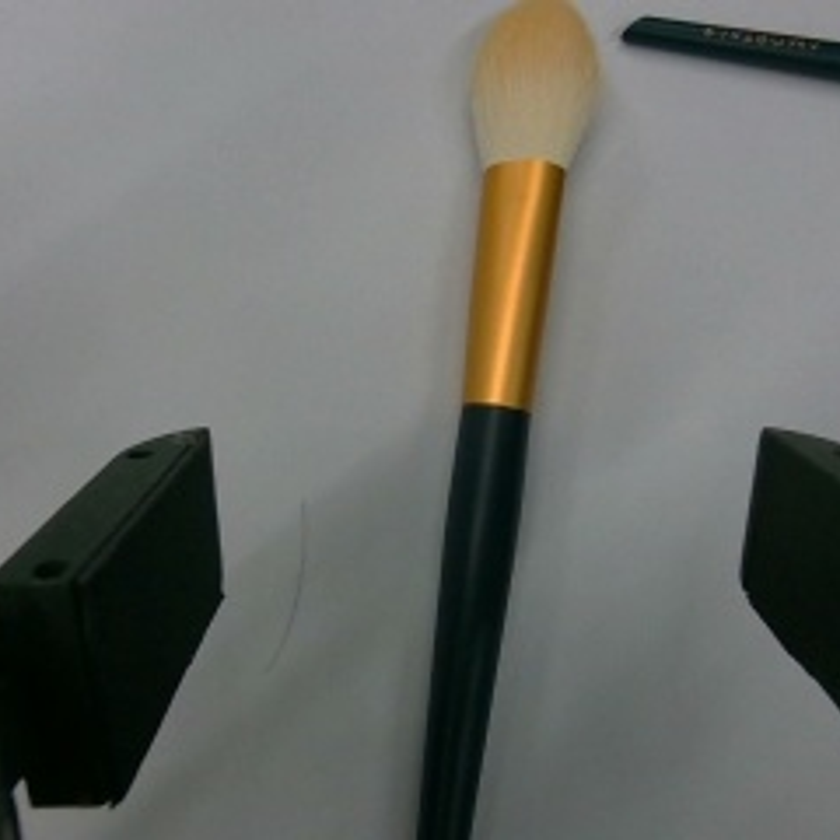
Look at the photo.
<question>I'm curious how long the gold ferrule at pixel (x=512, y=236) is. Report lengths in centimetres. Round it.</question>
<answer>Looks like 5cm.</answer>
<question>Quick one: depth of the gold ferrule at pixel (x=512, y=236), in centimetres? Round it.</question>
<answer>It's about 14cm away.</answer>
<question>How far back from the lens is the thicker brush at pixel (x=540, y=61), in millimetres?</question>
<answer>Approximately 144mm.</answer>
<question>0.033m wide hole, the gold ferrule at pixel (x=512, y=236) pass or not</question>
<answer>Yes</answer>
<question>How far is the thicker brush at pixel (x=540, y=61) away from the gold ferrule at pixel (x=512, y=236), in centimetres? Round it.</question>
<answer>The distance is about 3cm.</answer>
